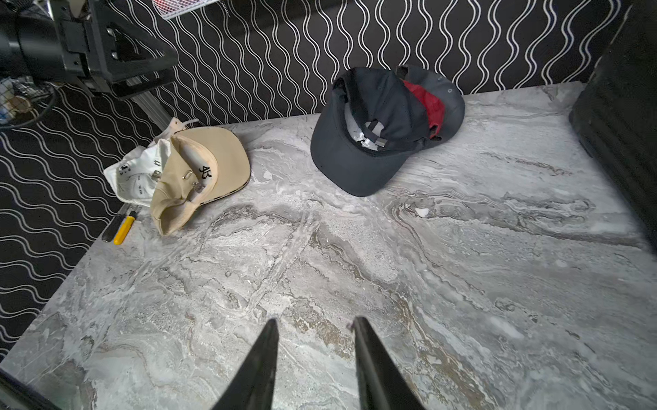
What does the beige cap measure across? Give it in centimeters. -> 15.8 cm wide.
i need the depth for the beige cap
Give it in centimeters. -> 59.0 cm or so.
